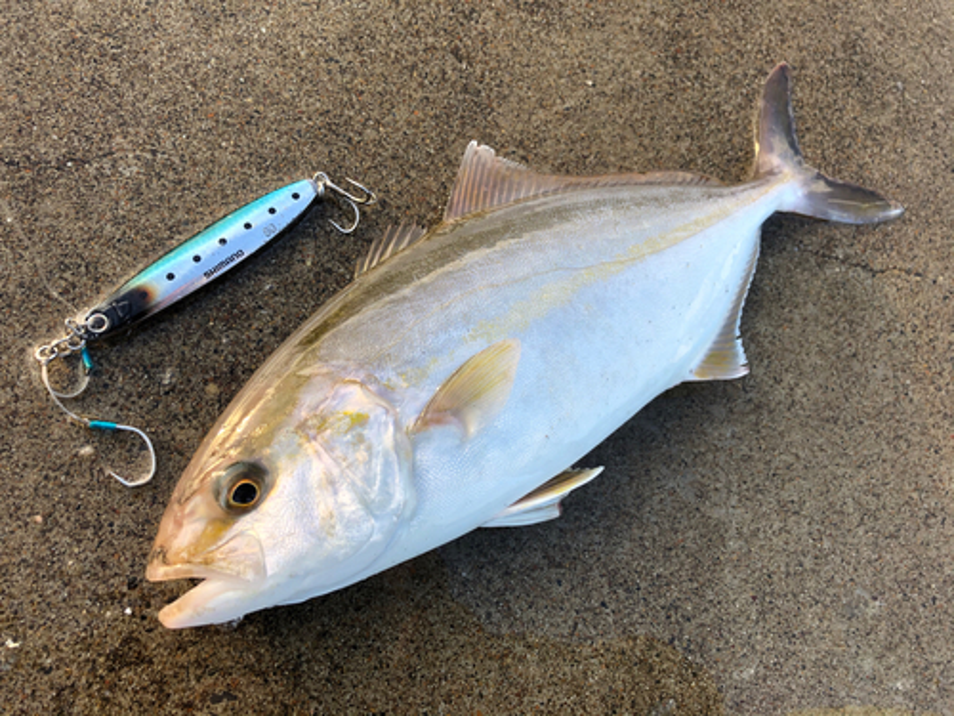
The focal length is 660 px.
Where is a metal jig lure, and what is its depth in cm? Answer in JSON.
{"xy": [187, 279], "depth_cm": 23.3}
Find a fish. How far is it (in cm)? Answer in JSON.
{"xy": [479, 367], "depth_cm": 19.8}
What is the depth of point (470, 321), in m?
0.203
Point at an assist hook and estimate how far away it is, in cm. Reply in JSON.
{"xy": [88, 422], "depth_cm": 22.9}
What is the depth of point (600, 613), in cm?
24.9
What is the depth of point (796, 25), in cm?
29.2
